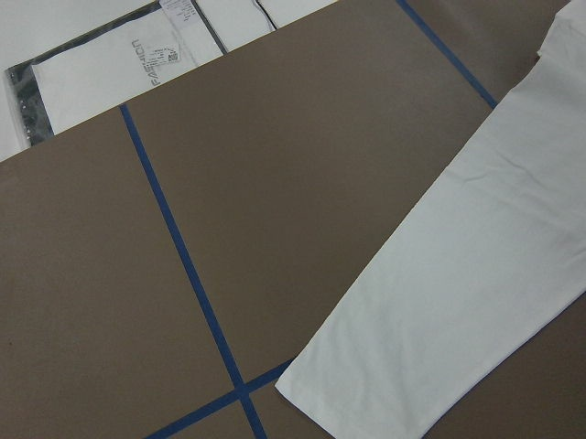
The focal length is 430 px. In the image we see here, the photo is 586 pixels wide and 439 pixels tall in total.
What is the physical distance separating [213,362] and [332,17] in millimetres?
469

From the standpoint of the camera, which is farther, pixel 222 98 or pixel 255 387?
pixel 222 98

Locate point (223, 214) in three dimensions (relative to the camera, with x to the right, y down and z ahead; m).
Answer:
(-0.080, -0.009, 0.490)

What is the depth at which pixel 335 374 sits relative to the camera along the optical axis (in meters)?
0.412

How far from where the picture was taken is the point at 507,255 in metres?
0.435

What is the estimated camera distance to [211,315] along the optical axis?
448 mm

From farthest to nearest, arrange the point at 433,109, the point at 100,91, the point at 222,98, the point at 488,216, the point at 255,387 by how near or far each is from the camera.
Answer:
the point at 100,91 → the point at 222,98 → the point at 433,109 → the point at 488,216 → the point at 255,387

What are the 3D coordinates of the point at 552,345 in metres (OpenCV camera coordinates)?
(0.244, 0.116, 0.399)

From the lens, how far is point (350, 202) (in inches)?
18.80

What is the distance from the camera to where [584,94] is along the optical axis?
494 mm

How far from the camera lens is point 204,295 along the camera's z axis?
0.456 m

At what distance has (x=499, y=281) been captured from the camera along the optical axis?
427 mm

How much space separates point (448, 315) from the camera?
1.379 ft

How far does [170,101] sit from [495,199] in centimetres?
41.6

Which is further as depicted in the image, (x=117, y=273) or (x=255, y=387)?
(x=117, y=273)

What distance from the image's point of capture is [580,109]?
1.602 ft

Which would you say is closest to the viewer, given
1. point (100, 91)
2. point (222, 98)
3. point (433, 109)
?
point (433, 109)

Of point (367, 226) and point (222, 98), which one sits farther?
point (222, 98)

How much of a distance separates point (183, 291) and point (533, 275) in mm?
361

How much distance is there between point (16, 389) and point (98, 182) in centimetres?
24.3

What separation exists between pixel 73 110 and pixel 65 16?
229mm

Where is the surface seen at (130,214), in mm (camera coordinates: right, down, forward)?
(-193, -9, 504)

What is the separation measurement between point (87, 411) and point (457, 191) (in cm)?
44.8
